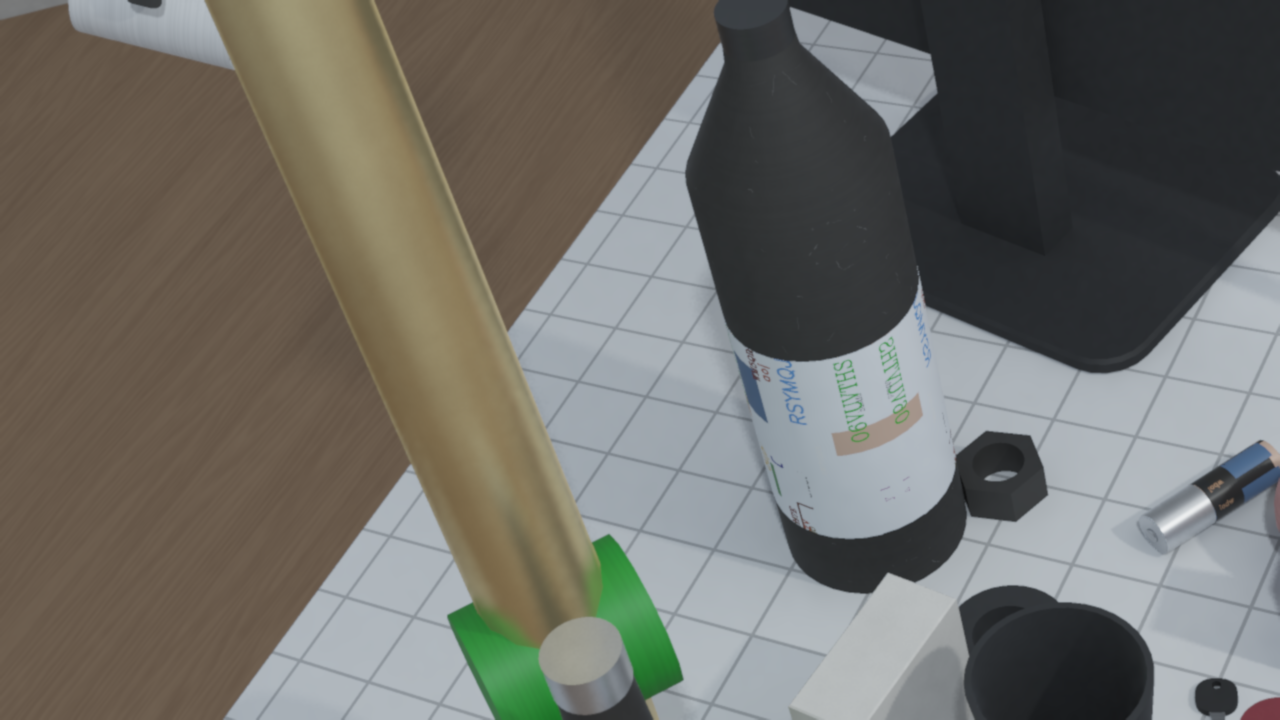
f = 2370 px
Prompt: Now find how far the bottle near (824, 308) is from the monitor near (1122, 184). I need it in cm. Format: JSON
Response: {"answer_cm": 33.7}

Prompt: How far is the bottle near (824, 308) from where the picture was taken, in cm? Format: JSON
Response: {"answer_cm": 99.5}

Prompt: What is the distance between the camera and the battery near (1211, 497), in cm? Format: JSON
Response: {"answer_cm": 108.9}

